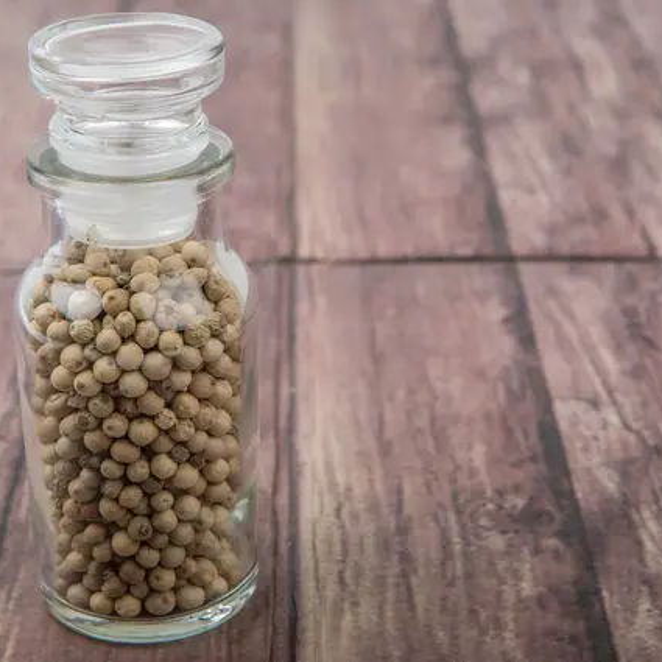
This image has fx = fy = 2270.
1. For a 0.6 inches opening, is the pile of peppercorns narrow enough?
no
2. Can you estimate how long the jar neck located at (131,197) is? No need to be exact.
1 inch
